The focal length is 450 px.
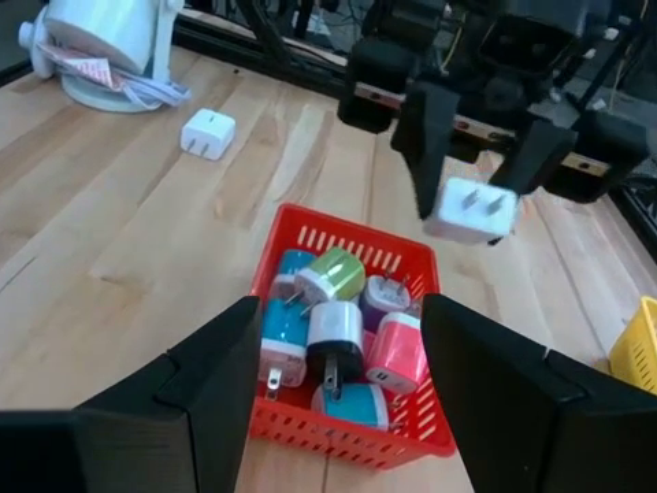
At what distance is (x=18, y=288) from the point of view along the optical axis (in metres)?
0.264

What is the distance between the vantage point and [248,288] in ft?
1.051

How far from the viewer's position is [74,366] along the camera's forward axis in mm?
241

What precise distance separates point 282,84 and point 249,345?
57.5 cm

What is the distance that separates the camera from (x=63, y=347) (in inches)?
9.70

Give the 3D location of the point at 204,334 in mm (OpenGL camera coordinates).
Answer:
(-23, -16, -83)

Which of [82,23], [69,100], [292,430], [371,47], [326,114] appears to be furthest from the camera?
[326,114]

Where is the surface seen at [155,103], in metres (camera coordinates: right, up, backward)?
(-0.176, 0.145, -0.444)

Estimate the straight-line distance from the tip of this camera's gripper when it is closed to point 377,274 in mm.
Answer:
220

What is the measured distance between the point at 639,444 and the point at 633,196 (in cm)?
70.3

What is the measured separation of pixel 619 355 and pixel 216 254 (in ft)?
1.073

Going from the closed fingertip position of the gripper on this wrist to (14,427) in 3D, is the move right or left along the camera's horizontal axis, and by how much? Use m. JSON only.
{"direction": "left", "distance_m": 0.031}

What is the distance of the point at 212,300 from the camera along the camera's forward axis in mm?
302

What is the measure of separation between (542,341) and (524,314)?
2.8cm

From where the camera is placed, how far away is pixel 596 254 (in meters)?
0.507

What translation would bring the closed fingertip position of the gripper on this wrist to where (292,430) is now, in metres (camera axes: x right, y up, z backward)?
(-0.024, -0.073, -0.109)

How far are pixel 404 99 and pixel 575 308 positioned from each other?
272 mm

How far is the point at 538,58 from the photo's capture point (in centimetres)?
25.0

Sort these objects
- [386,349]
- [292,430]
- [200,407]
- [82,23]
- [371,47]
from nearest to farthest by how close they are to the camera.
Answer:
[200,407]
[292,430]
[386,349]
[371,47]
[82,23]

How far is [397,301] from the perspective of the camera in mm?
295

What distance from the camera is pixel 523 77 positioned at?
0.875ft

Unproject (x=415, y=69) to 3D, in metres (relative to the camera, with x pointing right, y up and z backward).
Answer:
(0.054, 0.110, -0.278)

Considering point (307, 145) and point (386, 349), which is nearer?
point (386, 349)

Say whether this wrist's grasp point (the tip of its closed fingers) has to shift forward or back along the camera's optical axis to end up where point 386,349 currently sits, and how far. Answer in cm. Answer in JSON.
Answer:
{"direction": "forward", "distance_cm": 13.3}

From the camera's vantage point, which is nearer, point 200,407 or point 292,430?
point 200,407

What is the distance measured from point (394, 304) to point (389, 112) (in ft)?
0.417
